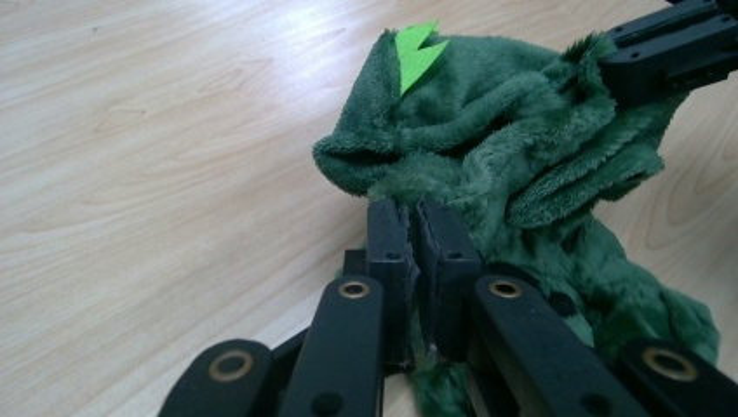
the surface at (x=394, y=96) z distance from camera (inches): 6
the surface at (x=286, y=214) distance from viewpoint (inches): 9
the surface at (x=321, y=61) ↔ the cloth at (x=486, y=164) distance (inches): 8
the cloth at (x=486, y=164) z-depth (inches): 5
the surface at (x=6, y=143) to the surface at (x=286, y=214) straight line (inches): 7
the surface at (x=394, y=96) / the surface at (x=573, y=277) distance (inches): 5
